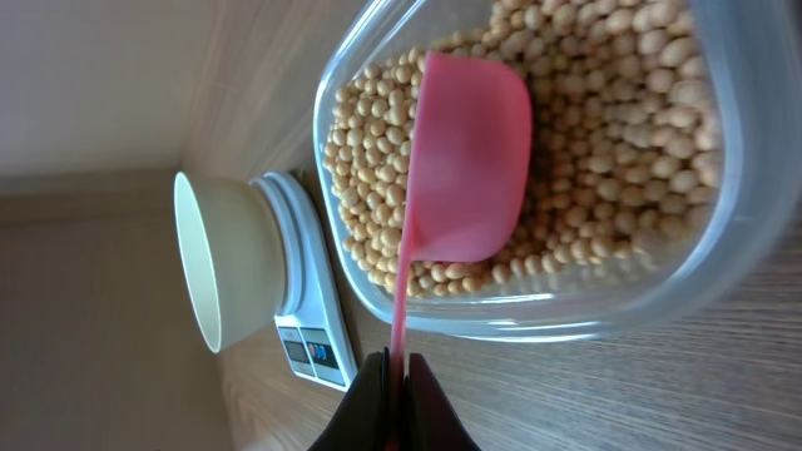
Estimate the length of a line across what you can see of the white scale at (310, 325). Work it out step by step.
True span ≈ 21.2 cm
Edges: (272, 173), (326, 384)
Apparent span = √((326 − 272)² + (384 − 173)²) = 218 px
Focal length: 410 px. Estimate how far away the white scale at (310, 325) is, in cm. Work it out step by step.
Depth = focal length × true span ÷ apparent span = 410 × 21.2 ÷ 218 = 39.9 cm
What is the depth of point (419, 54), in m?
0.152
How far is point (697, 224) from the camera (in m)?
0.101
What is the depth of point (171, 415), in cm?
99.6
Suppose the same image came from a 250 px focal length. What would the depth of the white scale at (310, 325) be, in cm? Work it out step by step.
Depth = focal length × true span ÷ apparent span = 250 × 21.2 ÷ 218 = 24.3 cm
